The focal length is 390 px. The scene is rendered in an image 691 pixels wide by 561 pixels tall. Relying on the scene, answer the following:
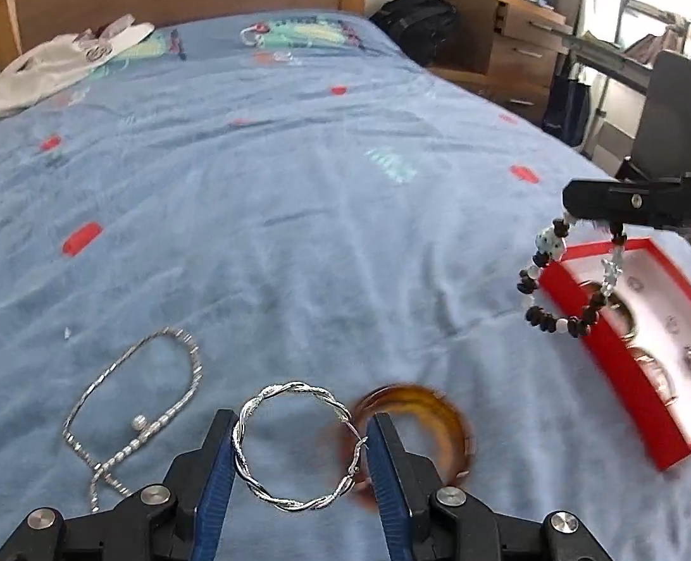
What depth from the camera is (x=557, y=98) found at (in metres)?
1.451

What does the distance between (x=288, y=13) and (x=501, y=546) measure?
4.901ft

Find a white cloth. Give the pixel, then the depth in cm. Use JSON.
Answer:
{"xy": [66, 55], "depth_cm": 81.0}

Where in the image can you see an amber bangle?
[426, 415]

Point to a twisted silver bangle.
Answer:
[294,447]

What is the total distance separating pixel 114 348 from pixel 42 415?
0.069 m

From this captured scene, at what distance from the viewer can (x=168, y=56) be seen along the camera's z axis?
92.9cm

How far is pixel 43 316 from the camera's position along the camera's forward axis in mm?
238

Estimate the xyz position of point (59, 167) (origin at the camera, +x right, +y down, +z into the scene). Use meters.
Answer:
(-0.393, -0.173, 0.425)

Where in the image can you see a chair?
(686, 112)

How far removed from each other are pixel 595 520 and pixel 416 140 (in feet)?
1.649

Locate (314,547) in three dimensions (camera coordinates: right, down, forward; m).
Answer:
(-0.013, 0.132, 0.161)

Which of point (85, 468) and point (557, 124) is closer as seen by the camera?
point (85, 468)

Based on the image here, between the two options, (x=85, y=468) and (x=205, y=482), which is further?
(x=85, y=468)

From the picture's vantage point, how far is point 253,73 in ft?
2.573

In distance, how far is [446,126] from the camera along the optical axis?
0.599 meters

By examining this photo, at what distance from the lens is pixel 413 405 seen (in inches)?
8.78

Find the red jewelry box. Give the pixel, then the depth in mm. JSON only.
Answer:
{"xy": [605, 359], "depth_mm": 252}

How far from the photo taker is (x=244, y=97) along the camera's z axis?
637 millimetres

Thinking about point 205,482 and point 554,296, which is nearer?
point 205,482

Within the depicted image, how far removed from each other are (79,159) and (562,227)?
1.851 ft

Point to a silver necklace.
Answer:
(142, 415)

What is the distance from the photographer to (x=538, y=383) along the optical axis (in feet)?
0.784
